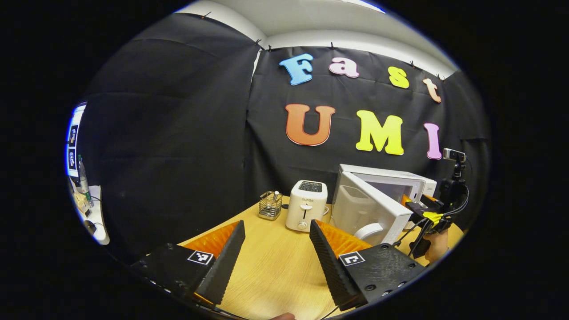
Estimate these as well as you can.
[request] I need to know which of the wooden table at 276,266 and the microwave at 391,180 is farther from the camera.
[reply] The microwave
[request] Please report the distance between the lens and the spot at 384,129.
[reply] About 71.0 centimeters
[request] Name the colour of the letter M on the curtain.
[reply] The letter M is yellow.
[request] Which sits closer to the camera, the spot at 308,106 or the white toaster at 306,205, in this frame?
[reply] The white toaster at 306,205
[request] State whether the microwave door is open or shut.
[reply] Open
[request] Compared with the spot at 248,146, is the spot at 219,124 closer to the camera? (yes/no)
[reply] Yes
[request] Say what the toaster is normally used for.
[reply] Toasting bread
